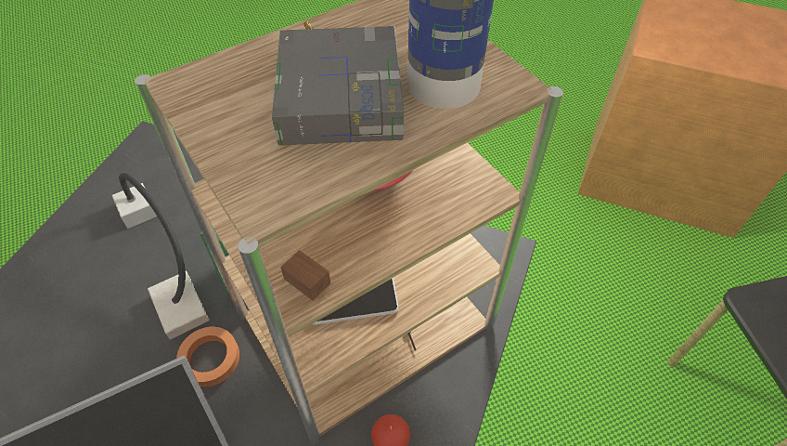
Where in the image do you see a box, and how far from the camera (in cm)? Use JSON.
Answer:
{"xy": [338, 86], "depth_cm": 62.5}

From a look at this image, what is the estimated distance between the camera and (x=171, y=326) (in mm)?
1127

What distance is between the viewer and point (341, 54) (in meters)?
0.660

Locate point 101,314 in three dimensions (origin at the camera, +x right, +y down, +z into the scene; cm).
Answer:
(-59.6, 18.7, 117.8)

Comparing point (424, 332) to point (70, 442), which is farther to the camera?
point (424, 332)

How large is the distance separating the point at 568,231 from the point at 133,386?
185.6 cm

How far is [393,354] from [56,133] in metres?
2.359

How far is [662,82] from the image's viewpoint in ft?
6.401

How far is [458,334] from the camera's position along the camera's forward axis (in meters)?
1.137

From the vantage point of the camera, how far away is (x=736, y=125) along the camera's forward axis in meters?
1.969

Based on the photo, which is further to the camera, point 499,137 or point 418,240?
point 499,137

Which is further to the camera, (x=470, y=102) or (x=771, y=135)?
(x=771, y=135)

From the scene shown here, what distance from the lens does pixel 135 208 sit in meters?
1.287

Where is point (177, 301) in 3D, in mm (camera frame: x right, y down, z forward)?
(-433, 157, 1156)

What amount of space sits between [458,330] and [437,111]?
593mm

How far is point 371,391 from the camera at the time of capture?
1.067 meters

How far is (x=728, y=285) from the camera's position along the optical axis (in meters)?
2.212

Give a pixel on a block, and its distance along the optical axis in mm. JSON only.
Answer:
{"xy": [305, 275], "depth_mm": 725}

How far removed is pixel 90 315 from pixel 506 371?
4.412 ft
